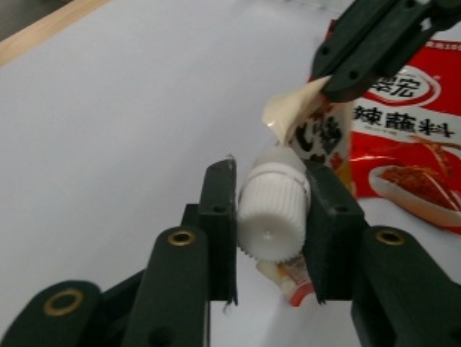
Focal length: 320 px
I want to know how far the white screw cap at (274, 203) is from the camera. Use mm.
The depth is 85 mm.

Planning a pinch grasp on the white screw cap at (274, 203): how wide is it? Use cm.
1.9 cm wide.

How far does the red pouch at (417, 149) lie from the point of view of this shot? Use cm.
About 24.6 cm from the camera.

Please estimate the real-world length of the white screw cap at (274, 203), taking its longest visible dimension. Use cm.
It measures roughly 3.5 cm.

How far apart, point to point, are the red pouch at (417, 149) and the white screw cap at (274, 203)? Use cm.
About 20.8 cm.

